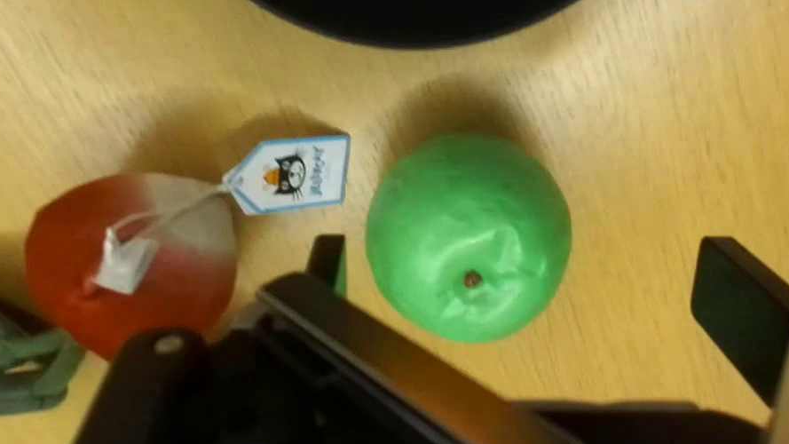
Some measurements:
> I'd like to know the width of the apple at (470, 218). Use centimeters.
7.4 cm
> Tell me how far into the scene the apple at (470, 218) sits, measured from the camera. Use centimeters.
22.2 cm
